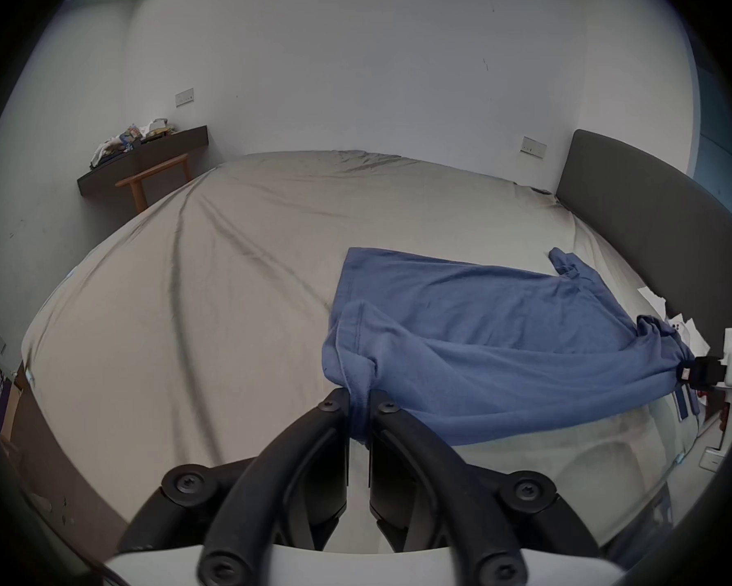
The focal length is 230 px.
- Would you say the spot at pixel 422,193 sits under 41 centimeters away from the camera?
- no
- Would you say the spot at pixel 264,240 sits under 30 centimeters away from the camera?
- no
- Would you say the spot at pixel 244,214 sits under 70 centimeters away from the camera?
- yes
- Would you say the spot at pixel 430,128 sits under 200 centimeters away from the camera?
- yes
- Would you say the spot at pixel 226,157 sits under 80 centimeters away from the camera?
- no
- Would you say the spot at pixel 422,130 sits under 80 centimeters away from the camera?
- no
